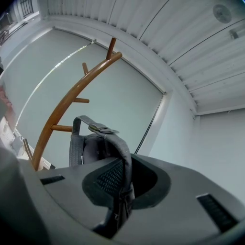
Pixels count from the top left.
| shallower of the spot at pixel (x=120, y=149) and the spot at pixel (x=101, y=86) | spot at pixel (x=120, y=149) |
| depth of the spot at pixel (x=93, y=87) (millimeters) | 960 |
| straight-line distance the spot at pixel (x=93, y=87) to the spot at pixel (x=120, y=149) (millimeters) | 1106 |
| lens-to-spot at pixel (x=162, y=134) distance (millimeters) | 1002 |
